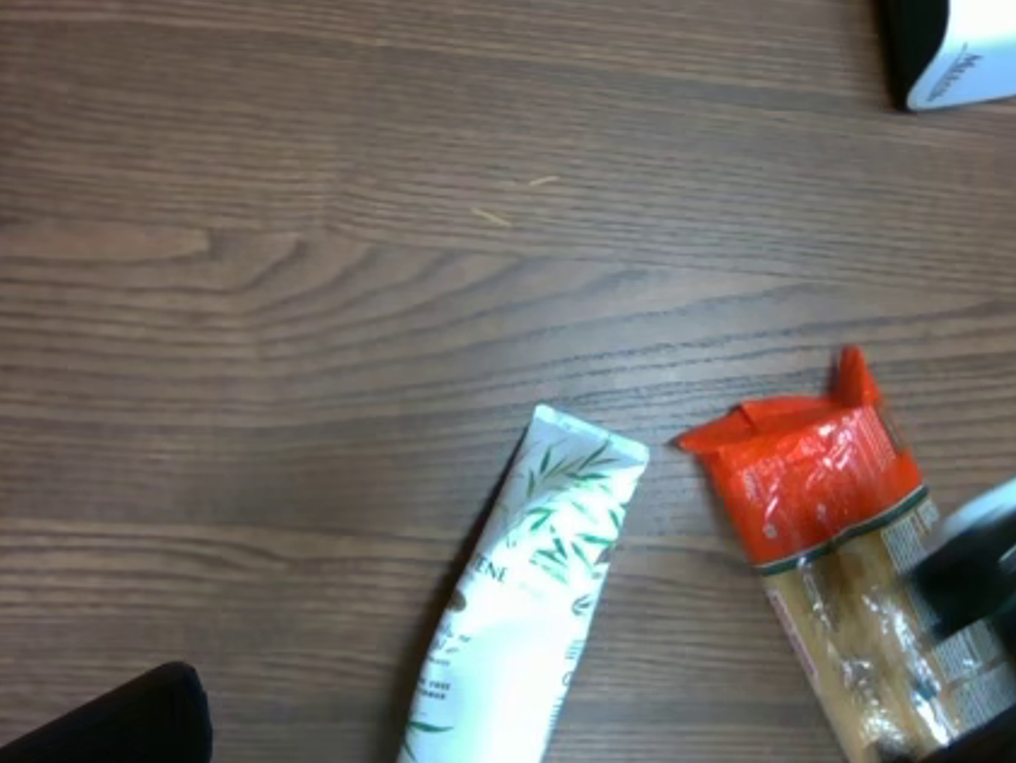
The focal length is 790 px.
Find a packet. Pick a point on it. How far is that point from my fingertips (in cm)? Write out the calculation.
Where the fingertips would meet: pixel (605, 710), depth: about 9.5 cm
Packet: pixel (508, 643), depth: about 29.2 cm
Ahead = object depth - fingertip depth = 29.2 - 9.5 = 19.7 cm
Right of the fingertips: about -3.8 cm
Down from the fingertips: about 4.5 cm
Total distance = sqrt(ahead^2 + right^2 + down^2) = sqrt(19.7^2 + (-3.8)^2 + 4.5^2) = 20.6 cm
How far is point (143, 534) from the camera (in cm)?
31.3
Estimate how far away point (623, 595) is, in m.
0.34
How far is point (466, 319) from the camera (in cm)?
33.8
